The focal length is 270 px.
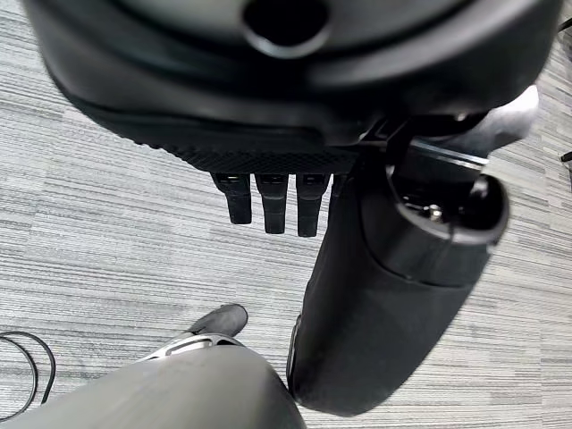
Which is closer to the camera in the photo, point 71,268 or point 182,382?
point 182,382

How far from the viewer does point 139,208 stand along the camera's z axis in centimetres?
53.9

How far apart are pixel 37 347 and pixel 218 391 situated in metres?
0.58

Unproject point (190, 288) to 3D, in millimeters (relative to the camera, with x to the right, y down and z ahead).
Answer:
(-219, 128, 547)

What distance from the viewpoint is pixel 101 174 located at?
0.53 m

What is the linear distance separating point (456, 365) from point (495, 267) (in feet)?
1.08

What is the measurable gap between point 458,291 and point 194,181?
58.9 cm

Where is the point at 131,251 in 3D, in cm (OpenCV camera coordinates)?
(-32.4, 5.2, 52.5)

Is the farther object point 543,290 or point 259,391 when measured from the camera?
point 543,290

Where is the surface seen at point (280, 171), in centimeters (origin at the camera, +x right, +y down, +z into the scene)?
(-0.6, -1.8, 9.1)

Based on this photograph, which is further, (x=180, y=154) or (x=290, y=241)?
(x=290, y=241)

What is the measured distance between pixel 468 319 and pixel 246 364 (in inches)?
33.85

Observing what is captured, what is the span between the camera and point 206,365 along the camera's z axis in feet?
0.39

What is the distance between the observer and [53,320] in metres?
0.48

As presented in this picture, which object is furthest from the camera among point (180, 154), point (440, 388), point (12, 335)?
point (440, 388)

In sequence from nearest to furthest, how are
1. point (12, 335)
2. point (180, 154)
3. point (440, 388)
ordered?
point (180, 154)
point (12, 335)
point (440, 388)

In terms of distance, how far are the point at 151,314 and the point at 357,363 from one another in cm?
55.8

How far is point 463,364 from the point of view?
0.75m

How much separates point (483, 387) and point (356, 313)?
3.169 feet

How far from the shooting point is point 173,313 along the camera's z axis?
1.747ft

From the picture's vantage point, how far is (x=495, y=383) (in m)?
0.78

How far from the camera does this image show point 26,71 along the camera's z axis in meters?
0.51

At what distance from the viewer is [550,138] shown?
1074 millimetres
